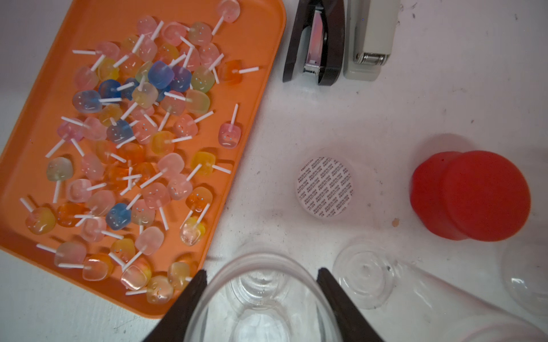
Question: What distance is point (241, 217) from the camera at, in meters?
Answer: 0.181

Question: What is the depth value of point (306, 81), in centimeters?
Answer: 19.2

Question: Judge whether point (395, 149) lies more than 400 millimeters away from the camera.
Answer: No.

